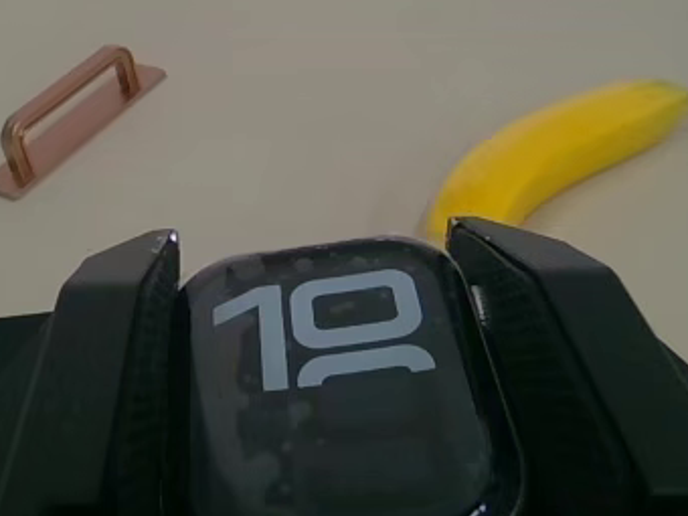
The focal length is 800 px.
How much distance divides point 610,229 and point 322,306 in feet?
0.95

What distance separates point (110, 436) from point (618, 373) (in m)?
0.04

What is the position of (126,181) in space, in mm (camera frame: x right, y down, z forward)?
(-112, -39, 400)

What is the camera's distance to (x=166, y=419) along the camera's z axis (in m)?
0.08

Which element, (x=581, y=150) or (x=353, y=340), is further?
(x=581, y=150)

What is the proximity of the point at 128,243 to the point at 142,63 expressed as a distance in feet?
1.39

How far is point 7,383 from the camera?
0.212 feet

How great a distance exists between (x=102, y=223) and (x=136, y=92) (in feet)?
0.38

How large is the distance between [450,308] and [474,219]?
1.9cm

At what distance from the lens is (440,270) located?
0.09 meters

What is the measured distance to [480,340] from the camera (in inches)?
3.24

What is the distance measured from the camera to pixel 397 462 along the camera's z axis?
0.240 ft

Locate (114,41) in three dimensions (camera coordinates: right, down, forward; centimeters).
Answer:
(-15.4, -14.5, 51.2)

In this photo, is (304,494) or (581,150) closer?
(304,494)

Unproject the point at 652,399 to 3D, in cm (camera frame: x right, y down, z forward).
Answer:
(2.3, 1.1, 6.6)

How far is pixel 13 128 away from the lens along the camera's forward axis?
15.26 inches

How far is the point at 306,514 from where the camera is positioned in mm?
71

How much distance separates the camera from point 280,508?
2.82 inches

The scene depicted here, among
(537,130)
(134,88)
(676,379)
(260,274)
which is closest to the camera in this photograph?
(676,379)

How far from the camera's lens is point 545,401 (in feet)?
0.24

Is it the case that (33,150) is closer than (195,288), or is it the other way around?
(195,288)

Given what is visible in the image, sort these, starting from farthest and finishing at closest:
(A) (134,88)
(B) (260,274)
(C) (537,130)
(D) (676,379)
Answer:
1. (A) (134,88)
2. (C) (537,130)
3. (B) (260,274)
4. (D) (676,379)
